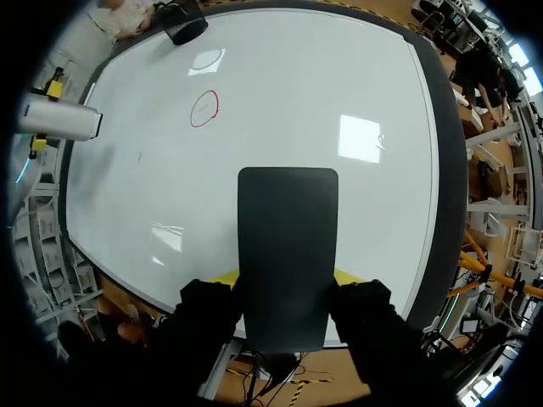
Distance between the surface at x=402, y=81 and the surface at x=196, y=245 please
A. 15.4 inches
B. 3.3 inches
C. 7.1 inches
A
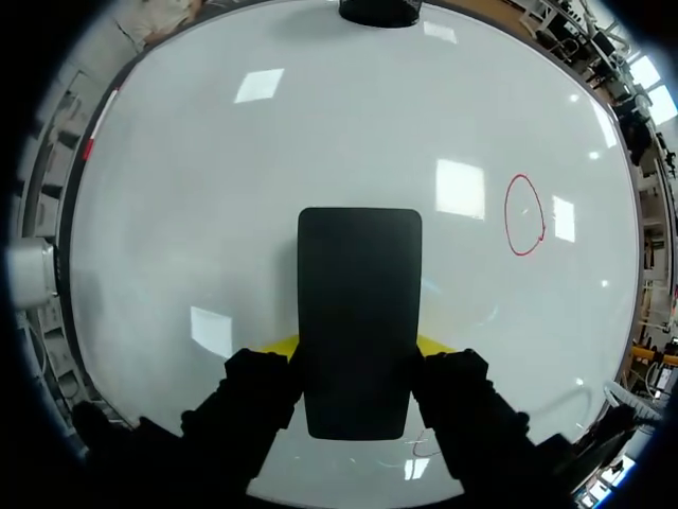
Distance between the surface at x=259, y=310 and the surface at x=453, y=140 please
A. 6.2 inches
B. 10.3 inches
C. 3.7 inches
A
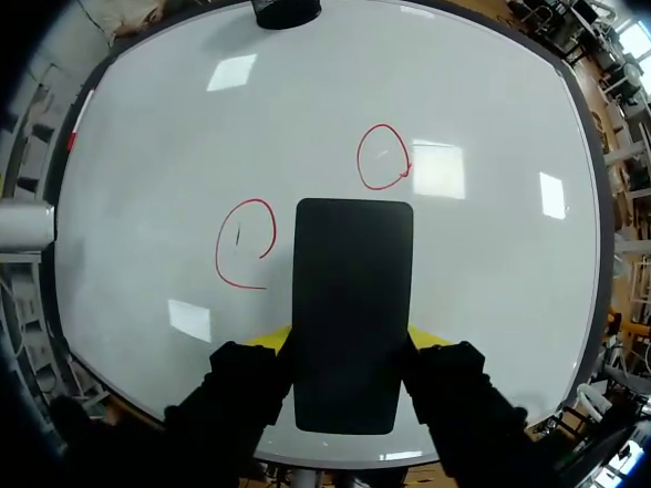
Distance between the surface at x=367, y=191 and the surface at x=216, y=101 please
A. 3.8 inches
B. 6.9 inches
B
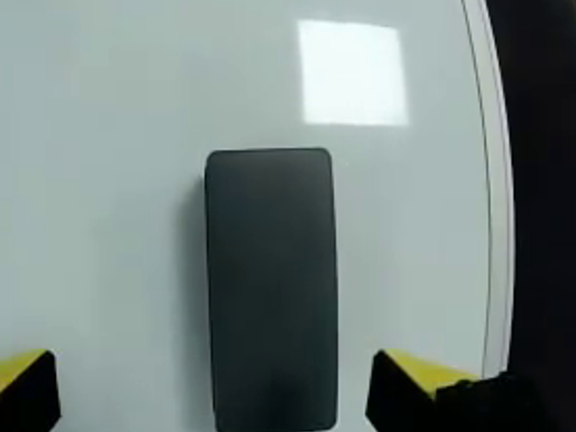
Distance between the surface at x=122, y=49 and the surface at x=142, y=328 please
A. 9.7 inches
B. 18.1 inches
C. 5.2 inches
C
